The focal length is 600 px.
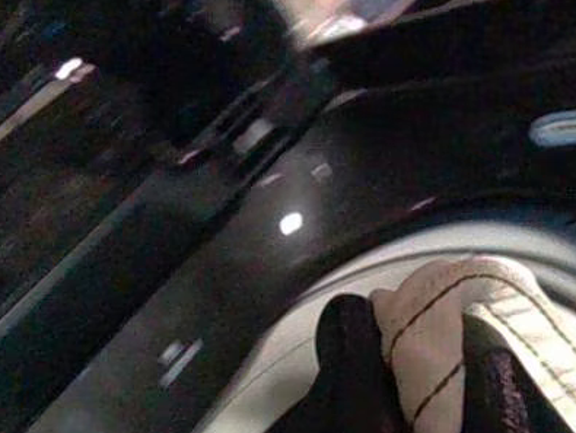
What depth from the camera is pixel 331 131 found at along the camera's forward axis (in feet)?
1.473

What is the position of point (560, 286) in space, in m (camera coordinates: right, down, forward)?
(0.154, 0.039, 0.315)

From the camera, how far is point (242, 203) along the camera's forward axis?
1.464ft

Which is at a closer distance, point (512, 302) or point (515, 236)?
point (512, 302)

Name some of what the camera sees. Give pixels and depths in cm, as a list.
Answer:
- pale garment [436,356]: 7.2 cm

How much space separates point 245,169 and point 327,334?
0.366 m

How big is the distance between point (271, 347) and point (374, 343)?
38.5cm

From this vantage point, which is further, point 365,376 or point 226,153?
point 226,153

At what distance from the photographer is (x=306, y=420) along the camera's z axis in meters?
0.069

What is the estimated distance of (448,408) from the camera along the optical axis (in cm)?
6.6

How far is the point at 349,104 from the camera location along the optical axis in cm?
44.4

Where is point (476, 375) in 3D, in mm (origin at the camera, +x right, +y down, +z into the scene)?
(22, 19, 67)

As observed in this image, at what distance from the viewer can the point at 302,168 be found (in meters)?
0.452

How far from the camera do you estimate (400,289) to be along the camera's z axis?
92mm

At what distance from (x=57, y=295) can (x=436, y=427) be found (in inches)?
14.47

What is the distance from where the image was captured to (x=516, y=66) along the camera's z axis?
33.2 centimetres

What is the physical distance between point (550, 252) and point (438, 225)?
9.6cm
